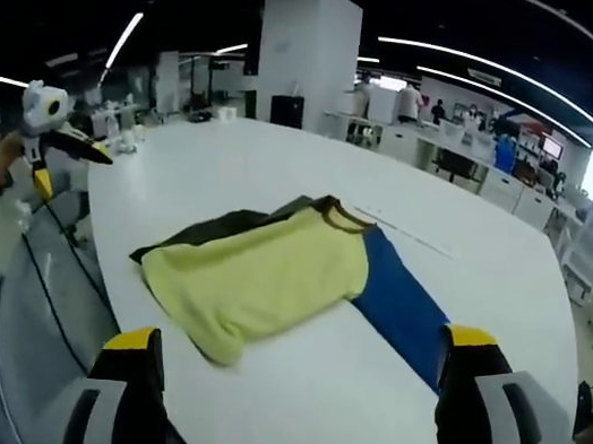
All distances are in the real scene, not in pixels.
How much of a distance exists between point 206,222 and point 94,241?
0.277 metres

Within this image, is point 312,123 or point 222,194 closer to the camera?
point 222,194

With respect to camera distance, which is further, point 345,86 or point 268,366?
point 345,86

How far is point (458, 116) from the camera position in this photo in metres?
4.801

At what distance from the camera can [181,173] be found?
710 mm

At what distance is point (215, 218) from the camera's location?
1.645ft

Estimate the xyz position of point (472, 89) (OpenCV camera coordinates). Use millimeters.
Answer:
(4598, -3533, 4298)

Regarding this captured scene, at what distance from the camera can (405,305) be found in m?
0.337

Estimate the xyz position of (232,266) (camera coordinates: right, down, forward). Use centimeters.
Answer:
(-10.7, 7.3, 38.5)

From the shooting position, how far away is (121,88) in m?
3.973

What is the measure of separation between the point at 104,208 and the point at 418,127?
125.46 inches

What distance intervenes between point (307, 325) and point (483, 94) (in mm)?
7157

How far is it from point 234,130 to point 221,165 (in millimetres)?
605

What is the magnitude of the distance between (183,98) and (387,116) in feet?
17.537

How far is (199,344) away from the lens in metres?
0.255

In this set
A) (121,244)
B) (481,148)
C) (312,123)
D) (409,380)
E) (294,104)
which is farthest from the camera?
(312,123)

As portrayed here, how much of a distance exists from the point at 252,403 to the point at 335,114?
280.6cm

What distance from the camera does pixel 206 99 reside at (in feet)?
17.690

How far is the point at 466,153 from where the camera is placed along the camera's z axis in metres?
1.807

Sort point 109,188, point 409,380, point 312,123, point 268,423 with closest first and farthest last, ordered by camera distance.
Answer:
point 268,423
point 409,380
point 109,188
point 312,123

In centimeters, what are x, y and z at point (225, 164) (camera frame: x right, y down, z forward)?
(-24.7, -20.2, 79.7)

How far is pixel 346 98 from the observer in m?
2.450
